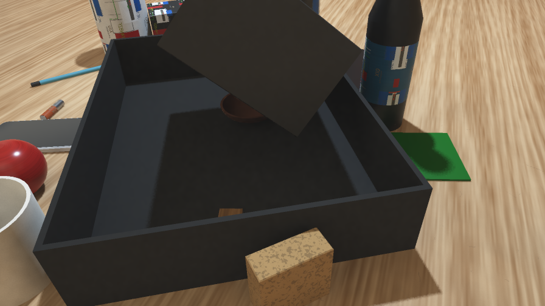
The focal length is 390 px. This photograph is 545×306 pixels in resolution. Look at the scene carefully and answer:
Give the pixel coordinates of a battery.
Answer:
[52,110]

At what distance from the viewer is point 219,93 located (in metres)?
0.59

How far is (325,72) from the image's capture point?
35.4 centimetres

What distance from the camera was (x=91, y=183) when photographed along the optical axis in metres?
0.40

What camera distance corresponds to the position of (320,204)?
0.30m

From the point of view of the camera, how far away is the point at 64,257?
0.928 ft

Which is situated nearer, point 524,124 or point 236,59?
point 236,59

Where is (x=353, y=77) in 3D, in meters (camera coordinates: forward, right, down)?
(0.609, 0.126, -0.117)

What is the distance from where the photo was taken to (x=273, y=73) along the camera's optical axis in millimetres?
348

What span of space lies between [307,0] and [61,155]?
0.43m

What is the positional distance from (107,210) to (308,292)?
22.6 centimetres

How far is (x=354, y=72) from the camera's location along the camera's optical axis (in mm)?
622

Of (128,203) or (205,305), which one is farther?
(128,203)

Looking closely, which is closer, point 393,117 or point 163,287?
point 163,287

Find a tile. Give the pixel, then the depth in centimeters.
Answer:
[433, 155], 45.9 centimeters

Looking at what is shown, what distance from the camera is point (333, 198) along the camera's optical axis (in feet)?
1.34

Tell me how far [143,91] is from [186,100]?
78mm

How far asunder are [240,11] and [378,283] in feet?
0.84

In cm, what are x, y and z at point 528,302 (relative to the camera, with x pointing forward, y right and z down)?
(31.3, 20.4, 11.9)

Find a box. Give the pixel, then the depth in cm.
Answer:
[263,54], 34.0 cm
